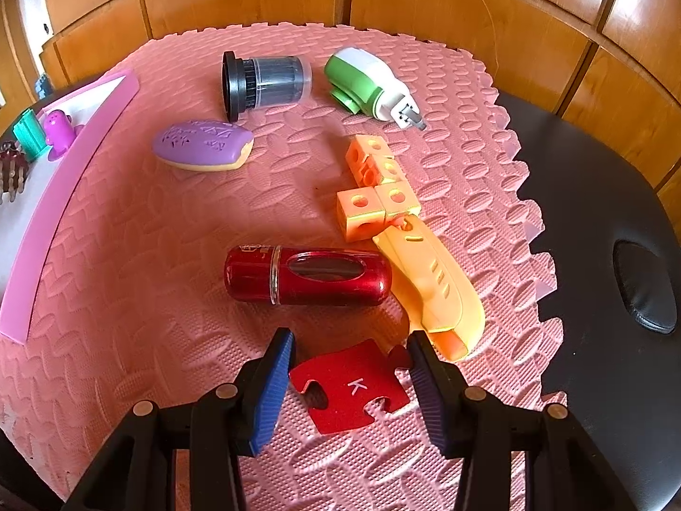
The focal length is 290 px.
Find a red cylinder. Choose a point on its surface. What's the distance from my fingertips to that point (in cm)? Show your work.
Where the fingertips would meet: at (353, 339), depth: about 12.9 cm
Red cylinder: at (279, 275), depth: about 11.4 cm
Forward = object depth - fingertip depth = 11.4 - 12.9 = -1.5 cm
Right of the fingertips: about -2.9 cm
Down from the fingertips: about -3.0 cm
Total distance = sqrt(forward^2 + right^2 + down^2) = sqrt((-1.5)^2 + (-2.9)^2 + (-3.0)^2) = 4.4 cm
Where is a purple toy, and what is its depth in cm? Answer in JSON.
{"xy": [195, 145], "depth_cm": 14.8}
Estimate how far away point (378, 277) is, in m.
0.120
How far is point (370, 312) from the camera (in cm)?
13.6
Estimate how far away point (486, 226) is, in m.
0.170
